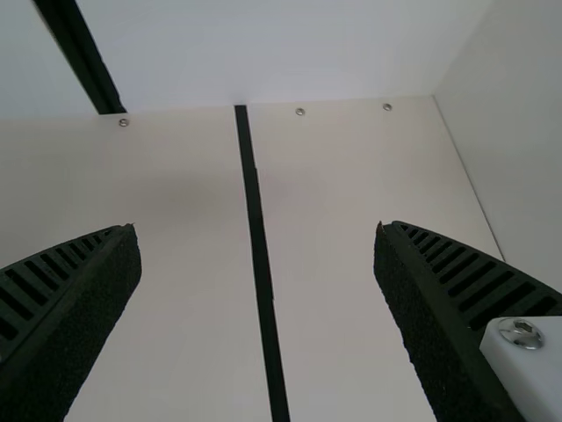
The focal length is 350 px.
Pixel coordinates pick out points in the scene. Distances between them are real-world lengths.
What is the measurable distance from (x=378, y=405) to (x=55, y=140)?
521 mm

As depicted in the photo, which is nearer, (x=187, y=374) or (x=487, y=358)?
(x=487, y=358)

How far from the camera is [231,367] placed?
363mm

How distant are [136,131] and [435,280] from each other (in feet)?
1.598

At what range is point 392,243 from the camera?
0.100 m

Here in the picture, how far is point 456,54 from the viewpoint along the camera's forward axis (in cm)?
49.5

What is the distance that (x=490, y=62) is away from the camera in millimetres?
439

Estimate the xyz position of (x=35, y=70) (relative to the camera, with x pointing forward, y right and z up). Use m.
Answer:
(0.417, -0.301, 0.171)

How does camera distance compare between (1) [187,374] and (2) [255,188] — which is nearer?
(1) [187,374]

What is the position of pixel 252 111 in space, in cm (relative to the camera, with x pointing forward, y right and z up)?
(51.8, -4.4, 14.9)

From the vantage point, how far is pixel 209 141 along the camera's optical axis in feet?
1.601

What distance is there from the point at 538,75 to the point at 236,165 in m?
0.368

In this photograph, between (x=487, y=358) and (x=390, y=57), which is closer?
(x=487, y=358)

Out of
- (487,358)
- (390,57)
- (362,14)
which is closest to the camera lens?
(487,358)

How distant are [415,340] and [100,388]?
0.369 metres

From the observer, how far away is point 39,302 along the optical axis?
0.254 feet

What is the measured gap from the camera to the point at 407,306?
8.8cm

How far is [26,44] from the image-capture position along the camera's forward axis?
386mm

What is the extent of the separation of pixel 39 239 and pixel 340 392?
1.268ft

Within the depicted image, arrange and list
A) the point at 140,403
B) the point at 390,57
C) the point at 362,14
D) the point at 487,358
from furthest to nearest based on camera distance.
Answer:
the point at 390,57 → the point at 362,14 → the point at 140,403 → the point at 487,358

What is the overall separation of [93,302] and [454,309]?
0.277 ft

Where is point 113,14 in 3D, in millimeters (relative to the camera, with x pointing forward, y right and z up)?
(371, -182, 213)

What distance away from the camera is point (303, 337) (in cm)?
38.3
